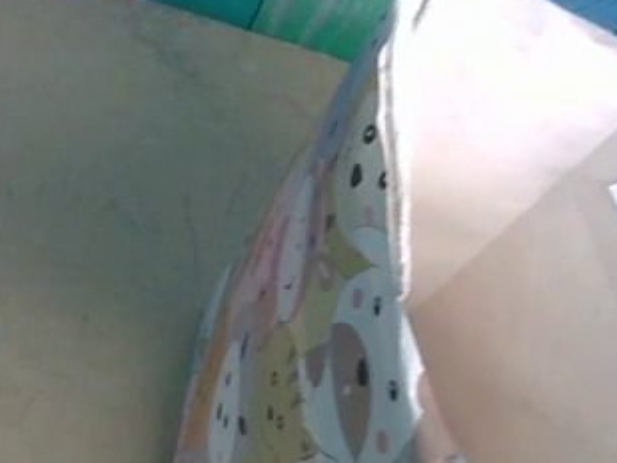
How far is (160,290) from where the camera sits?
0.456 meters

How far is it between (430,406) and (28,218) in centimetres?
34.0

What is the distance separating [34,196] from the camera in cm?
45.4

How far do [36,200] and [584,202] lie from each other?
30.0 cm

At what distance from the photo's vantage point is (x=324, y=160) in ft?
0.783

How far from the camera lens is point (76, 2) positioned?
550 mm

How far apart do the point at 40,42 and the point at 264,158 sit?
0.166 m

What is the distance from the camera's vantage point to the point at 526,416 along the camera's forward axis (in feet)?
1.101

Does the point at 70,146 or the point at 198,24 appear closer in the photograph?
the point at 70,146

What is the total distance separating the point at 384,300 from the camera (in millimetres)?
176

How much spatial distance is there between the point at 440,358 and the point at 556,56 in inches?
7.02

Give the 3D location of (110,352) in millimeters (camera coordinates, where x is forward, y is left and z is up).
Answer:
(422, 108, -66)

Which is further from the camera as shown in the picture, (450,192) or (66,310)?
(66,310)

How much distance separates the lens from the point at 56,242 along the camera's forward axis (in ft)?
1.456

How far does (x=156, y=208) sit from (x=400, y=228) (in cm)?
32.6

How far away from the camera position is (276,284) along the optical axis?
0.821 ft

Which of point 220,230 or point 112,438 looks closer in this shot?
point 112,438

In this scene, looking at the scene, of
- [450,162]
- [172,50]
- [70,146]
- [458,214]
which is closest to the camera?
[450,162]

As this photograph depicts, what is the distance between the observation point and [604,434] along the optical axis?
29.3 cm

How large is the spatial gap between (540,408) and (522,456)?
0.073ft

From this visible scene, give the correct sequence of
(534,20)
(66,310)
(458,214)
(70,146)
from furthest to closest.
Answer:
(70,146), (66,310), (458,214), (534,20)

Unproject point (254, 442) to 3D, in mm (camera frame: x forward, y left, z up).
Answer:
(242, 17, -66)

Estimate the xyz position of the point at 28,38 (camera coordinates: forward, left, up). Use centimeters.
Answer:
(51.4, 18.3, 12.6)
